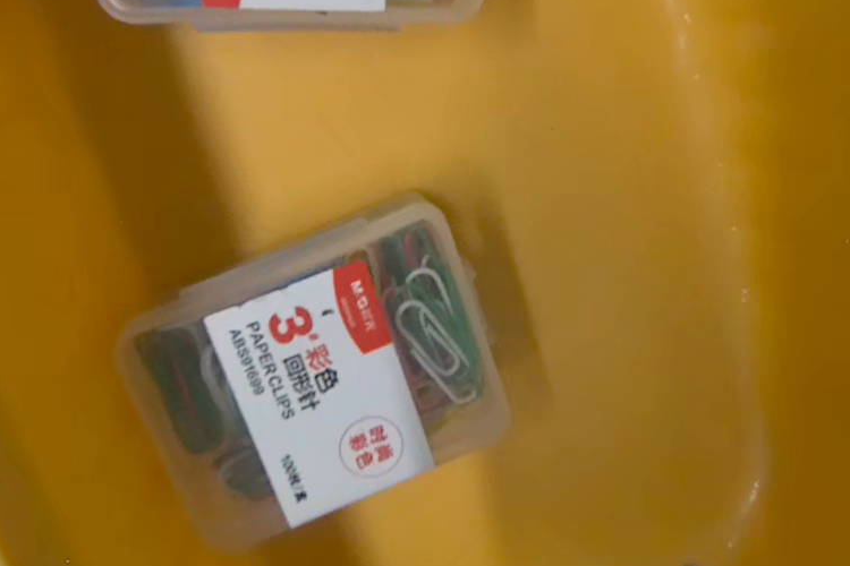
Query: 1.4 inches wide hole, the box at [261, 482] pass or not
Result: No.
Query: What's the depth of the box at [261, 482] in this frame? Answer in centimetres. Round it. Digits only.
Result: 16
